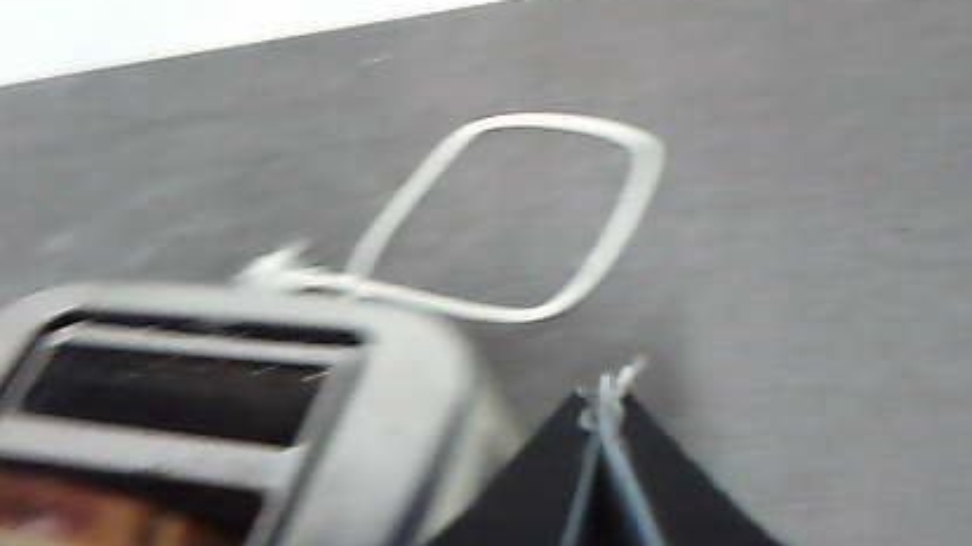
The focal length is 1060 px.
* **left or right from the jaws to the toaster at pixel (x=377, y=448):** left
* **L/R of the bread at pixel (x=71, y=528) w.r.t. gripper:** left
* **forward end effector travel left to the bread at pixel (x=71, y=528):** 19.4 centimetres
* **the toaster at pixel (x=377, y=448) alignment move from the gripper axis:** 8.5 centimetres left and 14.5 centimetres down
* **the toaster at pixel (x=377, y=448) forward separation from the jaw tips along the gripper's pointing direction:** 20.6 centimetres
